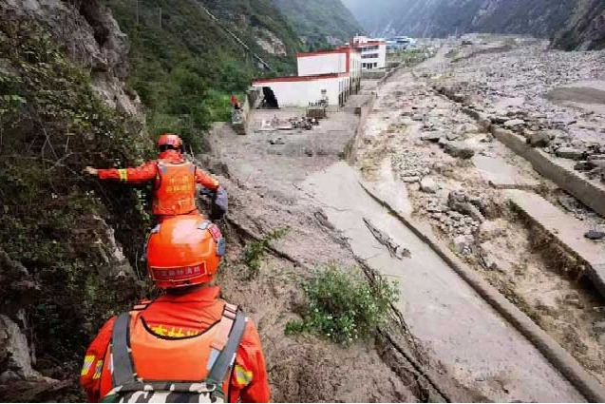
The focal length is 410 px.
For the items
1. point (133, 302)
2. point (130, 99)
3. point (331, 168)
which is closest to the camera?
point (133, 302)

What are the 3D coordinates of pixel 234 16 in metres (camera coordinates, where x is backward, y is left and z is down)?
(-41.69, 6.88, -18.64)

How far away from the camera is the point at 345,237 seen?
8867 mm

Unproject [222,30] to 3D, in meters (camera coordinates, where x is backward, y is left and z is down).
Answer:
(-34.56, 6.66, -14.27)

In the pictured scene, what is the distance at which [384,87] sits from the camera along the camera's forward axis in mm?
39281

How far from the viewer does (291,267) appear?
605 cm

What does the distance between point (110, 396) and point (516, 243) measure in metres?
11.0

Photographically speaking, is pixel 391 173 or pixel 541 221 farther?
pixel 391 173

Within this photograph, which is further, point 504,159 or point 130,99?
point 504,159

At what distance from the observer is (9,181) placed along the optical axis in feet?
10.3

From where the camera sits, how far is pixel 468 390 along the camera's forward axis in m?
5.34

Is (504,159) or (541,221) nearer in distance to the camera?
(541,221)

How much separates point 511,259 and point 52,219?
978 cm

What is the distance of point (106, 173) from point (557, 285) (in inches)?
363

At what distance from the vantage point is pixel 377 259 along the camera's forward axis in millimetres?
8500

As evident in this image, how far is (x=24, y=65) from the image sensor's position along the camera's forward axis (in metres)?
3.65

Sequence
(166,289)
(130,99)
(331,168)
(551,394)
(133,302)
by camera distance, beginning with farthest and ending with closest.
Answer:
(331,168)
(130,99)
(551,394)
(133,302)
(166,289)

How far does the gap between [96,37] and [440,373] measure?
7670 millimetres

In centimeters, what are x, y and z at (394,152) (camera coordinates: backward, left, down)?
(-1689, -376, -201)

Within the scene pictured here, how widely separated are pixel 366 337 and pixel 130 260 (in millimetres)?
2751

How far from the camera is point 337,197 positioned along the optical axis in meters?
11.5

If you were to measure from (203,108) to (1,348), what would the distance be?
12.5 metres

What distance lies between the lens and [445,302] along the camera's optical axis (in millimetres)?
7367
